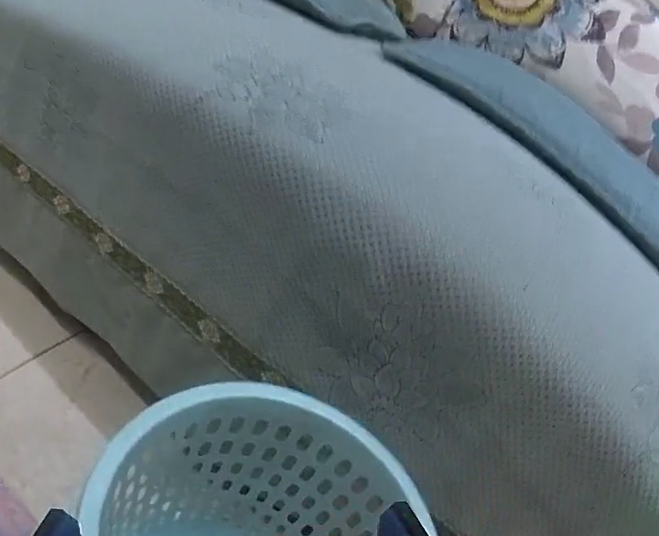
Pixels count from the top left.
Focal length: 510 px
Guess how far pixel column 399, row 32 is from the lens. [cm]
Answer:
83.4 centimeters
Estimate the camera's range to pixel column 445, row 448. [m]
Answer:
0.410 meters
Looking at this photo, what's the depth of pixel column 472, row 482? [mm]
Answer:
405 millimeters
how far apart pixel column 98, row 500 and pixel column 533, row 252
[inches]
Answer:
15.2 inches
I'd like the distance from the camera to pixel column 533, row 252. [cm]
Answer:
42.2 centimeters
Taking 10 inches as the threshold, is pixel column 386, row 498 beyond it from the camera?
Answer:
yep
